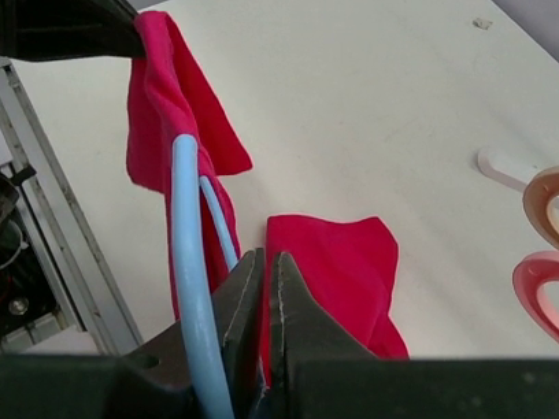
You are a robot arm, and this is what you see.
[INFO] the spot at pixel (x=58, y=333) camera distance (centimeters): 57
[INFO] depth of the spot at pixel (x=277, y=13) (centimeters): 81
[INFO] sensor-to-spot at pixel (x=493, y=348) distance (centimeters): 58
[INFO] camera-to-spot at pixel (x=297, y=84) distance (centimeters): 75
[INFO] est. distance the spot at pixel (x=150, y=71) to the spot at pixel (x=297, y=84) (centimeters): 50
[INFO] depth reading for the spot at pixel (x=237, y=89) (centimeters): 74
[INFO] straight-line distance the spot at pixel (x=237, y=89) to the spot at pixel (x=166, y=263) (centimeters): 27
